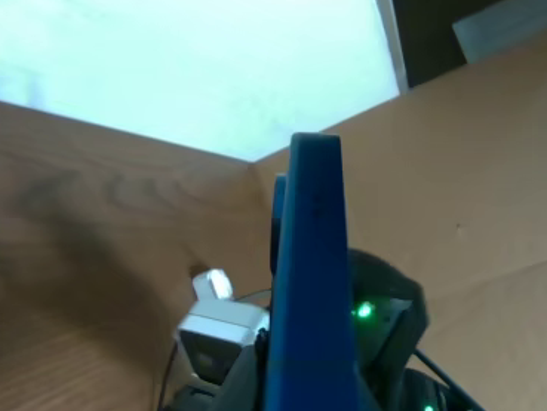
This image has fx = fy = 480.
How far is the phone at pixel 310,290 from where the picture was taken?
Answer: around 8.0 centimetres
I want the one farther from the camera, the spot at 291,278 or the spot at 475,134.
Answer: the spot at 475,134
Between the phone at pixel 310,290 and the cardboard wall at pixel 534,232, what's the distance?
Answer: around 93.6 centimetres
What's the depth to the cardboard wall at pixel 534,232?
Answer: around 87.9 centimetres
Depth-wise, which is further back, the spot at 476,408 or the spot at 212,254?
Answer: the spot at 212,254
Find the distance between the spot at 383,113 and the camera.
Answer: around 98.9 centimetres
